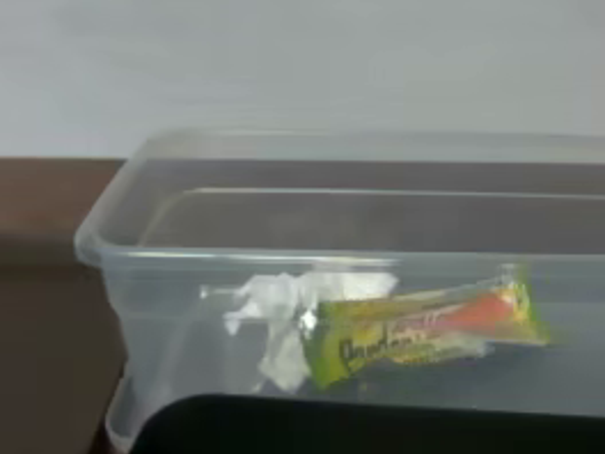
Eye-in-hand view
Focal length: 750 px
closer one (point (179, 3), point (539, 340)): point (539, 340)
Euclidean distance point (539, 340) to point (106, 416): 19.7 centimeters
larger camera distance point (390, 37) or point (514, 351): point (390, 37)
